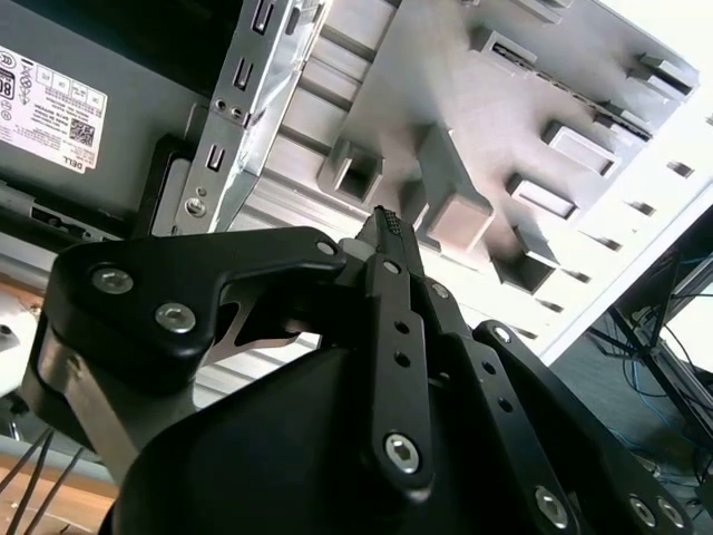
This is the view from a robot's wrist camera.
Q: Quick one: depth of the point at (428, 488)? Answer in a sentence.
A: The point at (428, 488) sits about 6.2 cm away.
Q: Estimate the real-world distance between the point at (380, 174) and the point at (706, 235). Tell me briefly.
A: Estimated: 118.2 cm.
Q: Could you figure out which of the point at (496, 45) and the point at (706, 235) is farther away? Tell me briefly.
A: The point at (706, 235), I'd say.
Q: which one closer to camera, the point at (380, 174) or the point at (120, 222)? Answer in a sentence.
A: The point at (120, 222) is in front.
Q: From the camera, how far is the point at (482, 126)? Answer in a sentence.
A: It's about 33.6 cm away.
